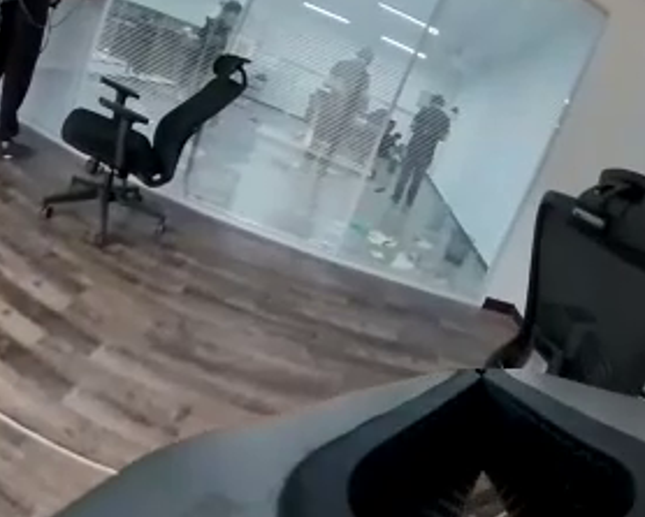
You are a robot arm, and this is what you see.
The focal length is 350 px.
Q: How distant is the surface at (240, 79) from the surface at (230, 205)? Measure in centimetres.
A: 84.3
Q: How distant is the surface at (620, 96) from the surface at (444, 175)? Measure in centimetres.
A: 136.7
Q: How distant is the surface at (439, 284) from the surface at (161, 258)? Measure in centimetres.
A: 173.9
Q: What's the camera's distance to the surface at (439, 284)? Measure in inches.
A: 96.1
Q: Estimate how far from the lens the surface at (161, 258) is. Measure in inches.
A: 74.4
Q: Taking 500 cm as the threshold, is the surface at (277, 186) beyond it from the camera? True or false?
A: False.
